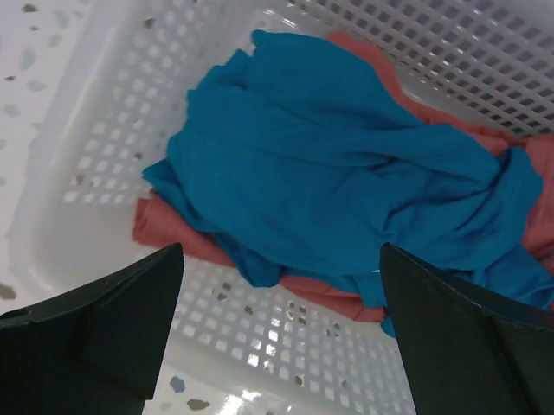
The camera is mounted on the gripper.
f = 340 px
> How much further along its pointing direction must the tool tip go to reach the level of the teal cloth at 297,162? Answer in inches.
2.9
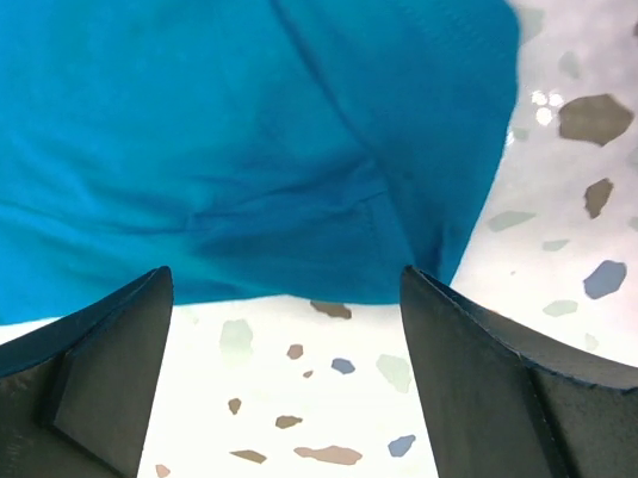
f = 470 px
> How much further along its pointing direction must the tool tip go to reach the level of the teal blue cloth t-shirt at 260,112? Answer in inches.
1.9
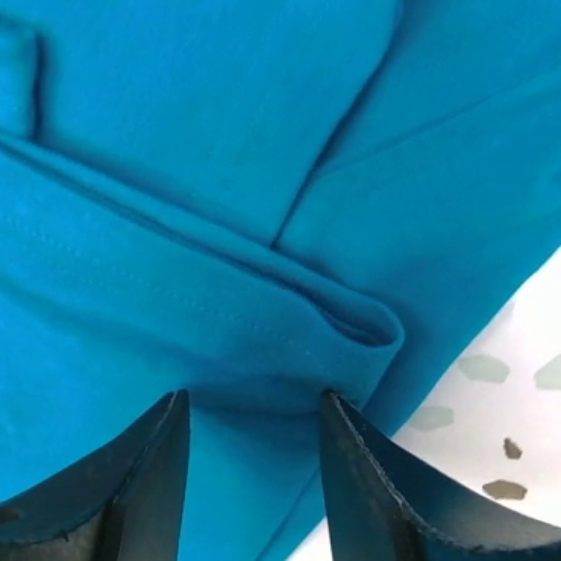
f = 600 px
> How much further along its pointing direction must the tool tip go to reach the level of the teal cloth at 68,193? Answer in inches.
1.3
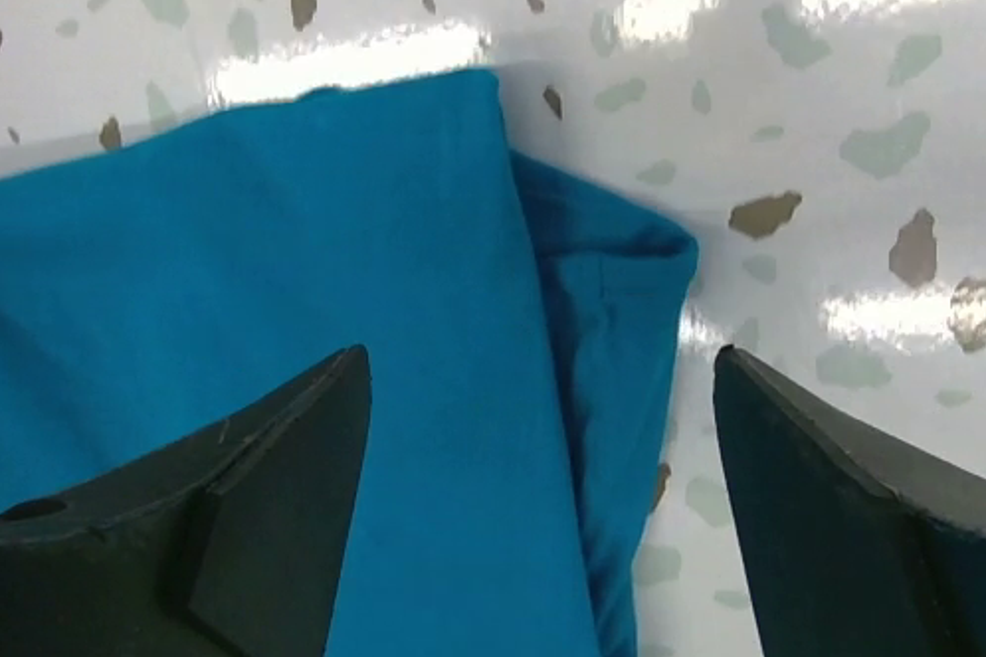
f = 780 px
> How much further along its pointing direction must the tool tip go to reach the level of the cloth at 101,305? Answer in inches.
2.6
